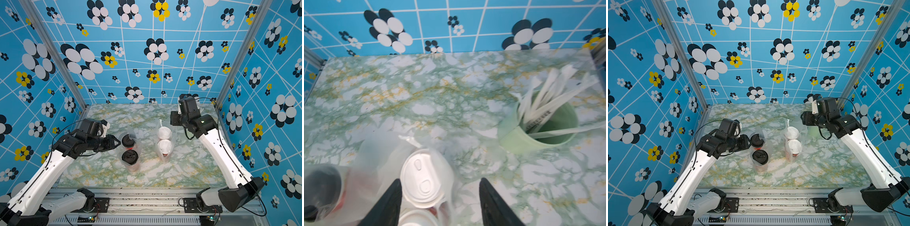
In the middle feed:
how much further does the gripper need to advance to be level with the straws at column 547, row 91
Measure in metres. 0.184
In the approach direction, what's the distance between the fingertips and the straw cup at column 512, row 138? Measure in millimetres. 183
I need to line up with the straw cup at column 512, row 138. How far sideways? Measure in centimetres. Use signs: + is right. 17.1
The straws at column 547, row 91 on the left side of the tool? No
